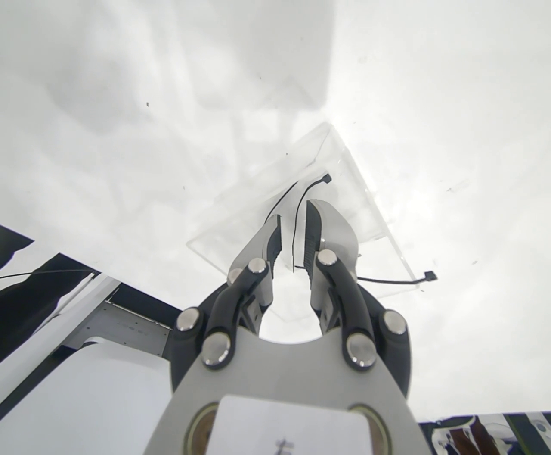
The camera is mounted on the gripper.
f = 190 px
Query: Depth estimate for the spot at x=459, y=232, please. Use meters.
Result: About 0.134 m.
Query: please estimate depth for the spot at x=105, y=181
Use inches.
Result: About 5.2 in.
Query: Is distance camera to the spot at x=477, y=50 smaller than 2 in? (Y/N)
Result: N.
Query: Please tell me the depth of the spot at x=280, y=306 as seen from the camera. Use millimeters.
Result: About 207 mm.
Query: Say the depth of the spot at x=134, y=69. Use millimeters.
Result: About 95 mm.
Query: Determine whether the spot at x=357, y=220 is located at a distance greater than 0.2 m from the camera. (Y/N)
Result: N.
